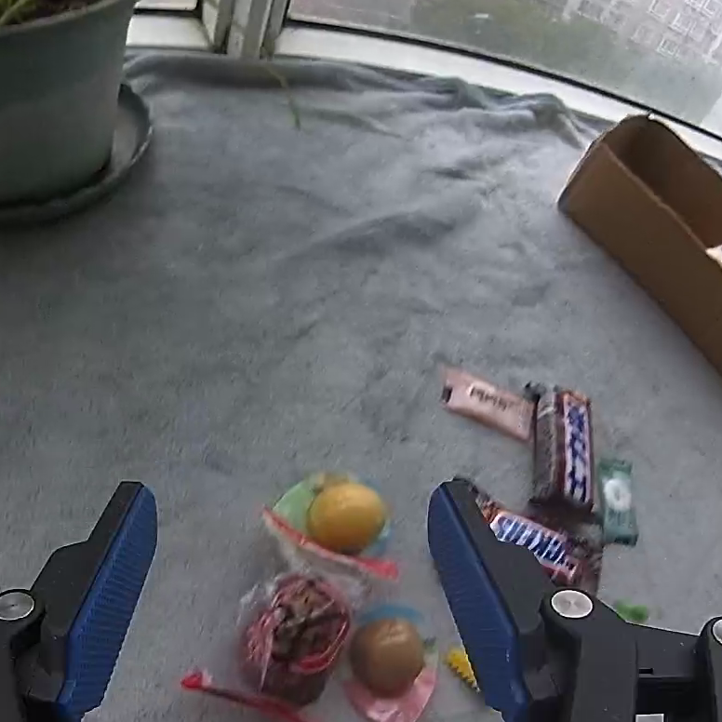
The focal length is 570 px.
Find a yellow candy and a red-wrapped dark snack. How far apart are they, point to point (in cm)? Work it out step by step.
Yellow candy: at (346, 516), depth ≈ 20.2 cm
Red-wrapped dark snack: at (294, 624), depth ≈ 16.2 cm
Offset across the image ≈ 3.1 cm
Depth offset = 20.2 - 16.2 = 4.0 cm
Distance = sqrt(offset across the image^2 + depth offset^2) = sqrt(3.1^2 + 4.0^2) = 5.1 cm
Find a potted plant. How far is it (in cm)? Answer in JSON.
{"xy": [16, 99], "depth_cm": 20.3}
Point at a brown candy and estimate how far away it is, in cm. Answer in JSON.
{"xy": [389, 647], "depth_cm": 17.6}
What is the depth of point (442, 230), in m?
0.327
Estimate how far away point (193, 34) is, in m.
0.377
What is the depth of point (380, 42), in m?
0.430
